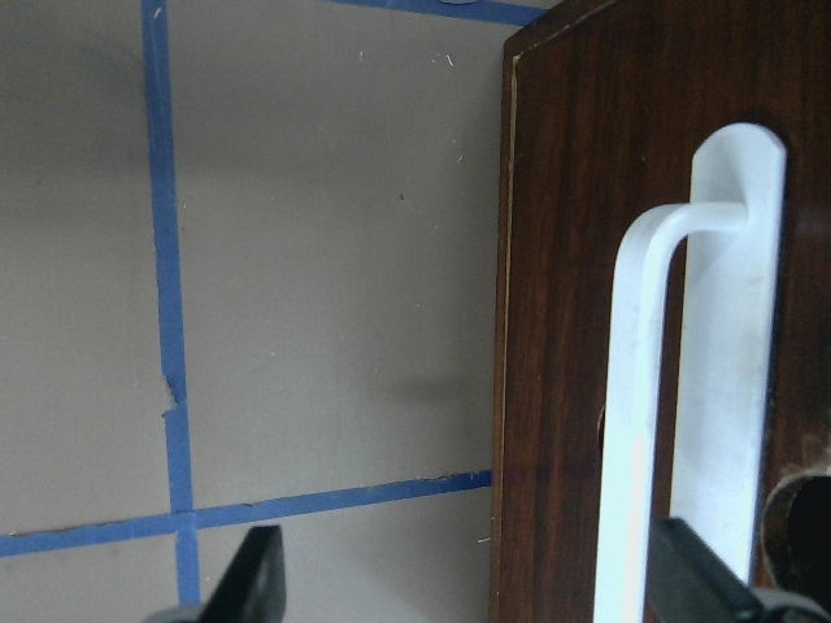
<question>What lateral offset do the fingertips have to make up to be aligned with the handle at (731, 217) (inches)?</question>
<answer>right: 2.7</answer>
